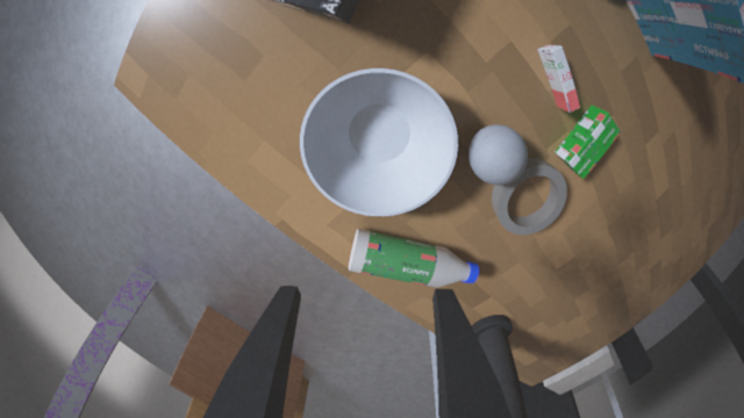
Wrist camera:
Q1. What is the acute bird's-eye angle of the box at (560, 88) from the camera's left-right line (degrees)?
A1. ~59 deg

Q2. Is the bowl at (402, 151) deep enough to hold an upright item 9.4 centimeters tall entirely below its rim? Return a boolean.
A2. False

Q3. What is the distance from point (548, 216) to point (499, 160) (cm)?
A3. ~14.9 centimeters

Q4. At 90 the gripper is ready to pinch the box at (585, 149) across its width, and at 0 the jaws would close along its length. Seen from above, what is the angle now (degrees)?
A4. ~56 deg

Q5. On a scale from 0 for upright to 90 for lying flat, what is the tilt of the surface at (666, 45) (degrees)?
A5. ~0 deg

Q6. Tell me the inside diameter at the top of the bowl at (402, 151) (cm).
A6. ~14.6 centimeters

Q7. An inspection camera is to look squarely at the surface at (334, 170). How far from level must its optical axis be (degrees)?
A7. ~39 deg

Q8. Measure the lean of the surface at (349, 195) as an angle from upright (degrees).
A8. ~31 deg

